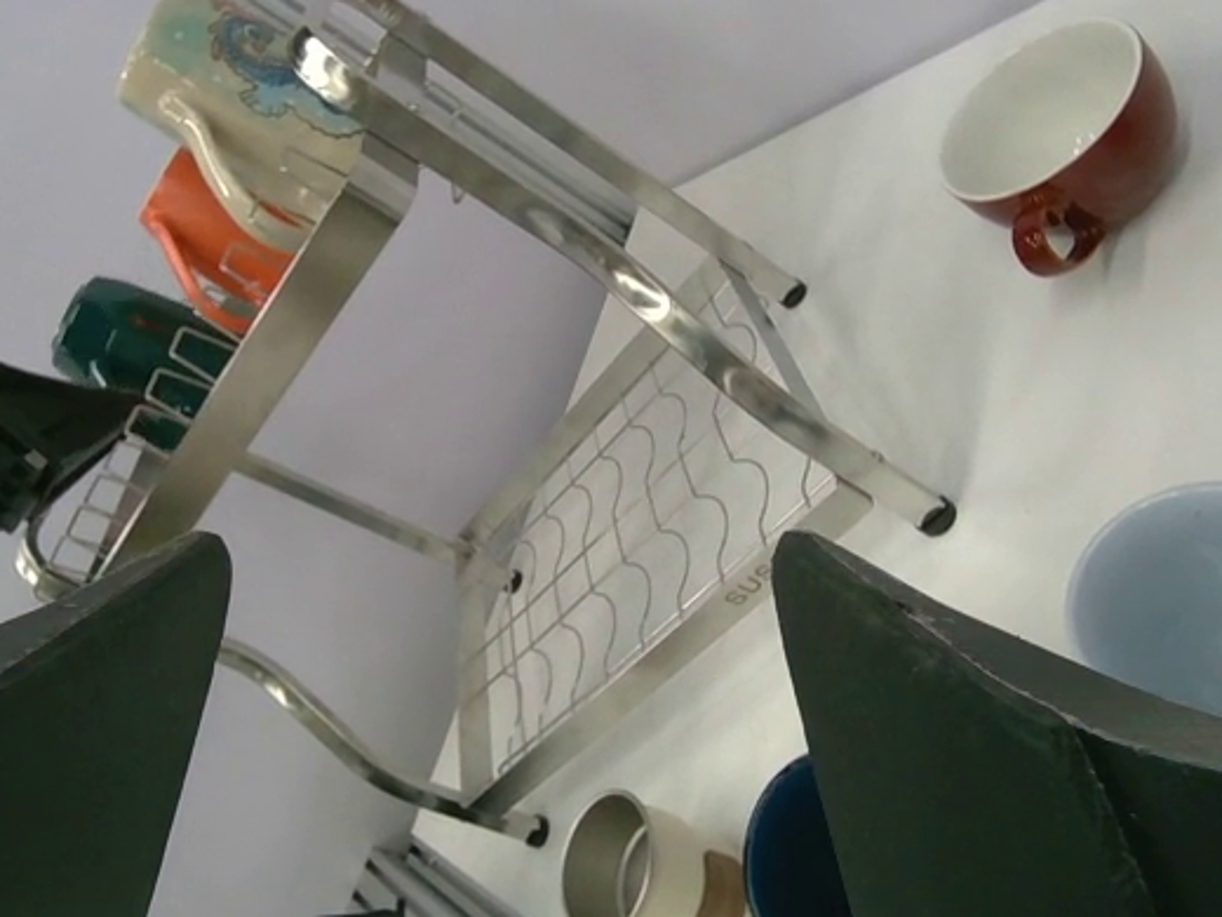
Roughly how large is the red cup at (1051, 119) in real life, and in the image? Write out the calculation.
Actual size ≈ 11.5 cm
Edges: (998, 66), (1141, 209)
Size in the image = √((1141 - 998)² + (209 - 66)²) = 202 px
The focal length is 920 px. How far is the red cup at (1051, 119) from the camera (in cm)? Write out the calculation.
Depth = focal length × actual size / size in the image = 920 × 11.5 / 202 = 52.4 cm
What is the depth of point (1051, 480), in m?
0.47
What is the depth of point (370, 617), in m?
0.90
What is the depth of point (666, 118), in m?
0.91
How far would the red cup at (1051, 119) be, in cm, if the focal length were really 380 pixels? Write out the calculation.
Depth = focal length × actual size / size in the image = 380 × 11.5 / 202 = 21.6 cm
